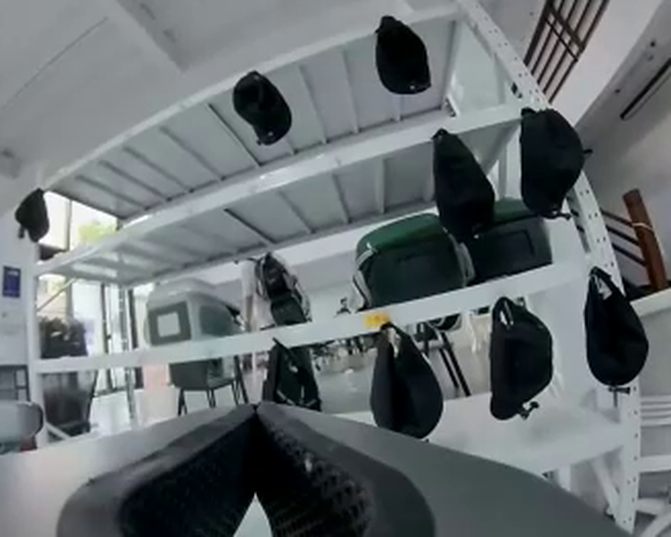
1. Please tell me the depth of the surface at (58, 212) as seen from the camera.
[A] 284 centimeters [B] 404 centimeters
B
2. Please verify whether the lens is less than 50 centimeters from the surface at (189, 214).
[A] No [B] Yes
A
3. What distance separates the surface at (485, 5) from the camera?
[A] 175 centimeters [B] 39 centimeters [C] 18 centimeters [D] 83 centimeters
A
4. Report the depth value at the surface at (499, 404).
[A] 136 centimeters [B] 13 centimeters [C] 29 centimeters [D] 62 centimeters
D
5. How much distance separates the camera from the surface at (343, 201)?
[A] 493 centimeters [B] 56 centimeters [C] 116 centimeters [D] 239 centimeters
C
6. How far from the camera would you say the surface at (146, 97) is?
[A] 100 centimeters [B] 171 centimeters
B
7. Could you tell me how far apart the surface at (122, 205) and the surface at (58, 212) really are?
[A] 135 centimeters [B] 455 centimeters [C] 73 centimeters [D] 248 centimeters
B
8. Give the 3D distance separating the surface at (146, 97) and the surface at (499, 404).
[A] 65 centimeters [B] 479 centimeters [C] 126 centimeters [D] 246 centimeters
D
